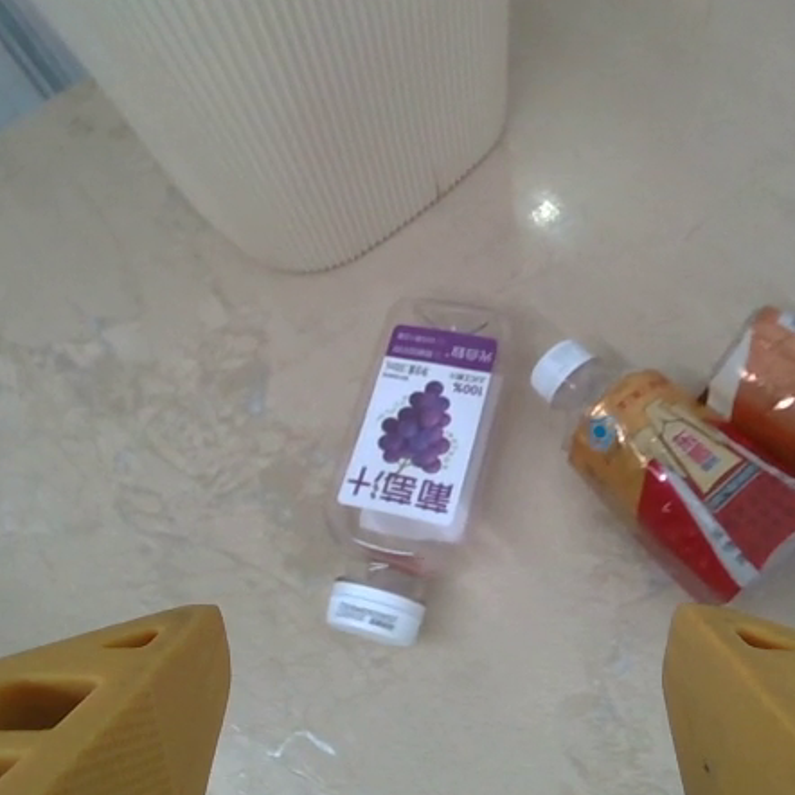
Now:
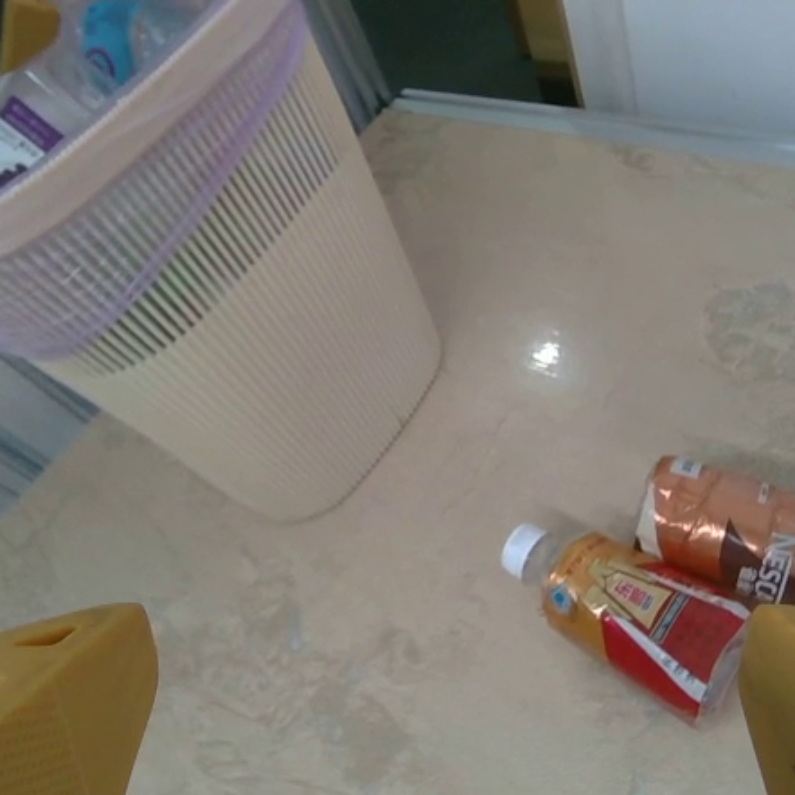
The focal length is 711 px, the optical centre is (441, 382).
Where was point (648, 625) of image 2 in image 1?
[705, 488]
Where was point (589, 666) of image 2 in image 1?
[596, 516]
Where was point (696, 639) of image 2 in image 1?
[760, 518]
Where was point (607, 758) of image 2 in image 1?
[592, 617]
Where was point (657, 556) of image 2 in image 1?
[724, 416]
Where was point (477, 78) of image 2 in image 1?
out of view
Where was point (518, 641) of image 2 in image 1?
[520, 469]
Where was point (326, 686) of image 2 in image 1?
[283, 461]
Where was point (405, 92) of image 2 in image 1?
out of view
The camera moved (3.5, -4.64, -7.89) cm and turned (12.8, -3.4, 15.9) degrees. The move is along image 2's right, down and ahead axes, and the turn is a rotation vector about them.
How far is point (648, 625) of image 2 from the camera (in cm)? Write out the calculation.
Same point in image 1: (705, 488)
Lens distortion: small
Without the rotation = (705, 488) rotated by (-12.8, 3.4, -15.9) degrees = (812, 571)
Disparity in x = 812 − 648 = 164 px
Pixels from centre = 812 − 441 = 371 px
Depth = (focal length × move right − pixels from centre × move ahead) ÷ disparity = (711 × 3.5 − 371 × (-7.89)) ÷ 164 = (2488.5 − (-2927.19)) ÷ 164 = 5415.69 ÷ 164 = 33.0 cm
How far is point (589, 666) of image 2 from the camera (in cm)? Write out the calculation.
Same point in image 1: (596, 516)
Lens distortion: small
Without the rotation = (596, 516) rotated by (-12.8, 3.4, -15.9) degrees = (709, 633)
Disparity in x = 709 − 589 = 120 px
Pixels from centre = 709 − 441 = 268 px
Depth = (focal length × move right − pixels from centre × move ahead) ÷ disparity = (711 × 3.5 − 268 × (-7.89)) ÷ 120 = (2488.5 − (-2114.52)) ÷ 120 = 4603.02 ÷ 120 = 38.4 cm
